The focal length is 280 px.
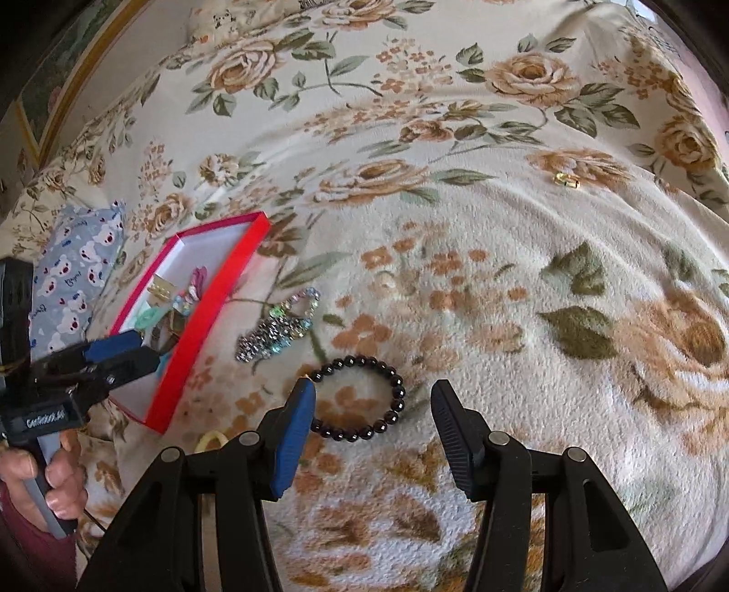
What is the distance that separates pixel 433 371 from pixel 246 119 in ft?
1.960

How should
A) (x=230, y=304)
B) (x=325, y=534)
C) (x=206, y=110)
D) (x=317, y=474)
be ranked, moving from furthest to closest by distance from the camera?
(x=206, y=110), (x=230, y=304), (x=317, y=474), (x=325, y=534)

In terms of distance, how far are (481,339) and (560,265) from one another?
8.8 centimetres

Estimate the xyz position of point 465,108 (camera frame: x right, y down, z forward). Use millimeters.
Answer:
(169, -360, 378)

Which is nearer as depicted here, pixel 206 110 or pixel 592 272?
pixel 592 272

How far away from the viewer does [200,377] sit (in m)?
0.211

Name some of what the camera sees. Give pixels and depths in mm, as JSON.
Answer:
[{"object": "red cardboard box", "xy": [201, 328], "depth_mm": 240}, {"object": "floral bed blanket", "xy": [501, 273], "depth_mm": 180}]

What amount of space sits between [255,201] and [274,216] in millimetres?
101

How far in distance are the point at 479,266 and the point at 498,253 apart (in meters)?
0.020

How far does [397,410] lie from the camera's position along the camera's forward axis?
0.473ft

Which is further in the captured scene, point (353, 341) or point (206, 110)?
point (206, 110)

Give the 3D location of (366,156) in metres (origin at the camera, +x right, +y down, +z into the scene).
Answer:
(-0.006, -0.231, 0.371)

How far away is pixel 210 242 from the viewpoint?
370 millimetres

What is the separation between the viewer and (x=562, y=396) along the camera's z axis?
0.384 feet

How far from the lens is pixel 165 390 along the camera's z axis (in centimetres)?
19.3

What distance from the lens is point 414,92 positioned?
39.5 cm

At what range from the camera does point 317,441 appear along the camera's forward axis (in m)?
0.144

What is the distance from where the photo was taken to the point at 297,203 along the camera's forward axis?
13.67 inches
